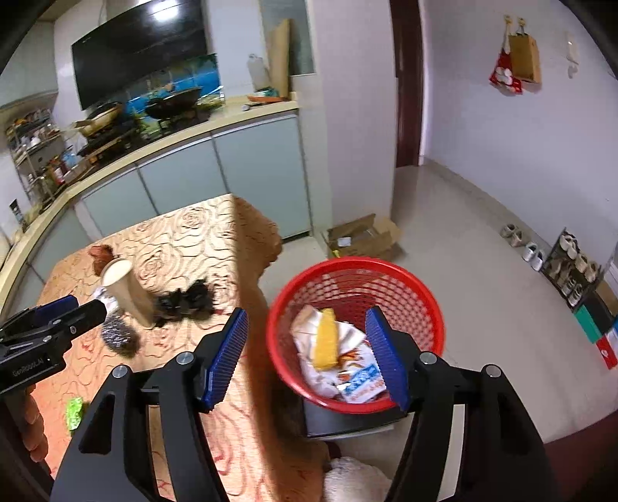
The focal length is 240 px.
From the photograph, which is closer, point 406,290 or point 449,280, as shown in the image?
point 406,290

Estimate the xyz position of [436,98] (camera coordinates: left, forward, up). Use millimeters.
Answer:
(-1118, 1504, 1340)

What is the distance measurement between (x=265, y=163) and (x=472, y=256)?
1.23 metres

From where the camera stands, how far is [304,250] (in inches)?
52.56

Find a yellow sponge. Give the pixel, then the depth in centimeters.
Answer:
(325,339), 28.6 centimeters

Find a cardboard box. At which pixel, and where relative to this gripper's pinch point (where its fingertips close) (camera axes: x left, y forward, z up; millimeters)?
[363, 236], offset (-254, 920, 114)

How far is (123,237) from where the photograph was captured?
1.448ft

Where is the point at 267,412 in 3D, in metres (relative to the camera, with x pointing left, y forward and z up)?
(0.042, 0.214, -0.172)

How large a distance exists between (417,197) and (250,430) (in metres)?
1.79

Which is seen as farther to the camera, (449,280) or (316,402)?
(449,280)

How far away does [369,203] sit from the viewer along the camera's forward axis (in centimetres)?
103.2

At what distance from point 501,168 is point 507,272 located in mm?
809

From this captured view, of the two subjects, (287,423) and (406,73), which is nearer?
(287,423)

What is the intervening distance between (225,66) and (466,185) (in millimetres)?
1995

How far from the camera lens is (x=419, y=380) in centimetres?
6.6

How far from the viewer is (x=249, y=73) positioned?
43.93 inches

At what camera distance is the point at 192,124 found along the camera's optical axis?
0.86 meters

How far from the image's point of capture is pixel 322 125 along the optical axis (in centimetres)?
75.7

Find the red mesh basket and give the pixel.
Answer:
(421, 298)

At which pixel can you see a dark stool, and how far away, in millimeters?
(348,420), 319 millimeters

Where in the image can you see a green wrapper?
(73, 412)

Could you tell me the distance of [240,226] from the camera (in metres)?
0.46
